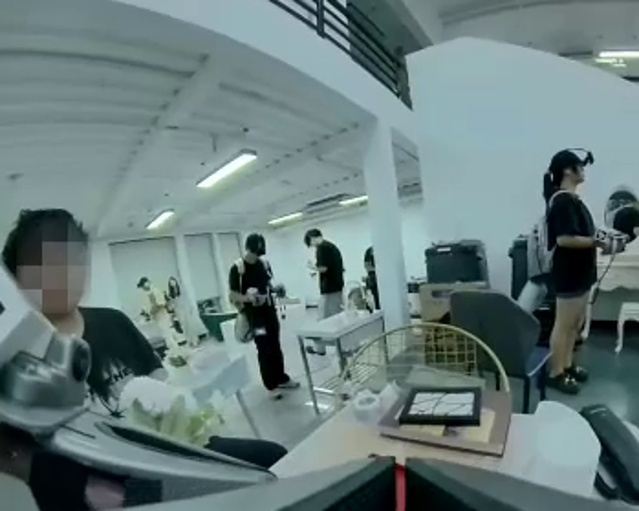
**Any idea how far point (299, 180) is from point (575, 160) (meters)?**
Straight line: 3.89 m.

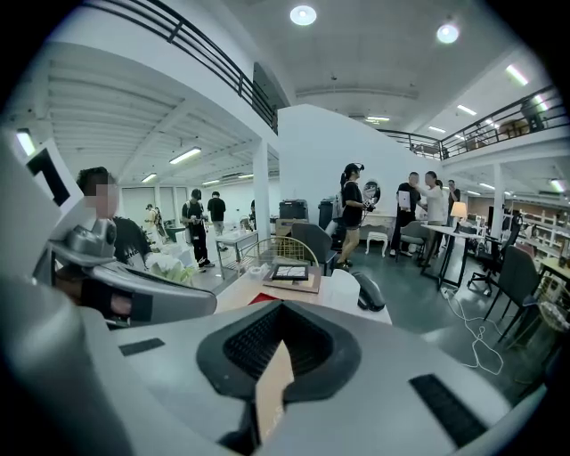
**Any idea how far point (238, 213) is from point (377, 234) (meters)?**
Straight line: 4.37 m.

